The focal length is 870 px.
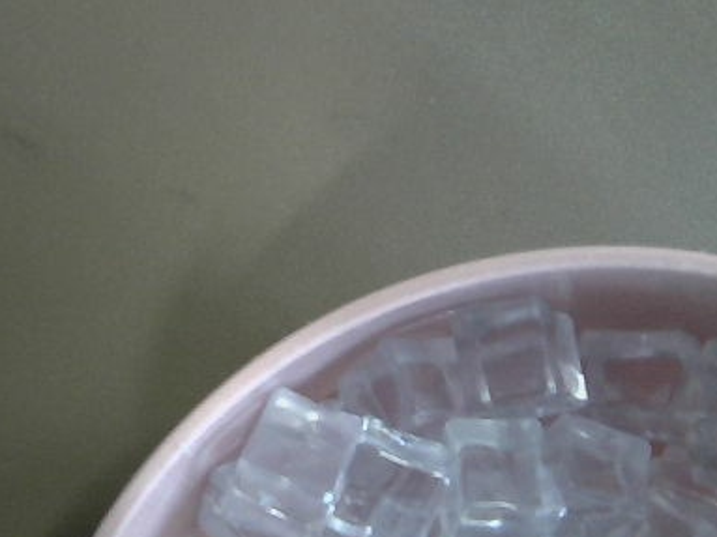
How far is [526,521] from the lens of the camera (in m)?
0.189

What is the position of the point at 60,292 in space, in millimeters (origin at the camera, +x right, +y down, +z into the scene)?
(-85, 7, 241)

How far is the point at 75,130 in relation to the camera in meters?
0.241

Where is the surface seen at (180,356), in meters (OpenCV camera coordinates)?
(-0.051, 0.025, 0.243)

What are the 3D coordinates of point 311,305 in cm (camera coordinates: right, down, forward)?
(-1.3, 1.1, 24.6)

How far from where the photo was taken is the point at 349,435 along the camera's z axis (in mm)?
177

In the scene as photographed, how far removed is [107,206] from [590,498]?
0.148 m

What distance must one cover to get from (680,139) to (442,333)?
0.112 m

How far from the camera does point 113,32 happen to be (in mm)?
243

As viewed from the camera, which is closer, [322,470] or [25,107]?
[322,470]

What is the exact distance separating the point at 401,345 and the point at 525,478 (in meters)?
0.039

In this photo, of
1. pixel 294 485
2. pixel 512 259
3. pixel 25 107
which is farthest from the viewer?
pixel 25 107

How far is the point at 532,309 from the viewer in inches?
7.12

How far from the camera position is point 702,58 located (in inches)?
10.01

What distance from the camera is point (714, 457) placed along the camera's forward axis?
0.190m

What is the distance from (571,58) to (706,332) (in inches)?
3.90

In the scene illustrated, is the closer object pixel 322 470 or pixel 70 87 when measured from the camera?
pixel 322 470

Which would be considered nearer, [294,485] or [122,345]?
[294,485]

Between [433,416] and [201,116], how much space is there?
112 millimetres

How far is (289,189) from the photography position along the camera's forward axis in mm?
246

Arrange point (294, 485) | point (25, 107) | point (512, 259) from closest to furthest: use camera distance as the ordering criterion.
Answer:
point (512, 259) → point (294, 485) → point (25, 107)

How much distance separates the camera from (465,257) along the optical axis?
249mm
